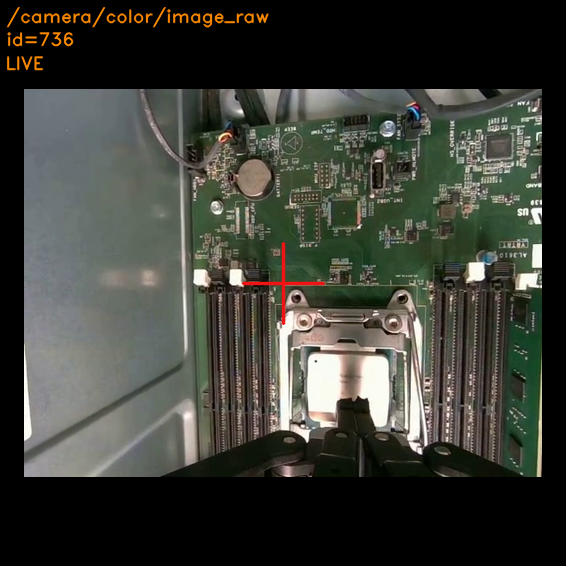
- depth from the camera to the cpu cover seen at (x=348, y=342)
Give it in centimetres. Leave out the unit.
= 16.7
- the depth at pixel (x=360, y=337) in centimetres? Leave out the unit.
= 16.5
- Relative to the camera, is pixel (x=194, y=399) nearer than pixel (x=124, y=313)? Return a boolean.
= False
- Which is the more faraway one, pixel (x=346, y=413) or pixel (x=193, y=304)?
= pixel (x=193, y=304)
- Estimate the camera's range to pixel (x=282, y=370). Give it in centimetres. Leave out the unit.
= 18.1
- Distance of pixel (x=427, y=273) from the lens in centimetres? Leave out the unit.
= 16.3
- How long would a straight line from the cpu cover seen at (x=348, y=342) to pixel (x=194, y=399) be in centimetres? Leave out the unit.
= 10.0
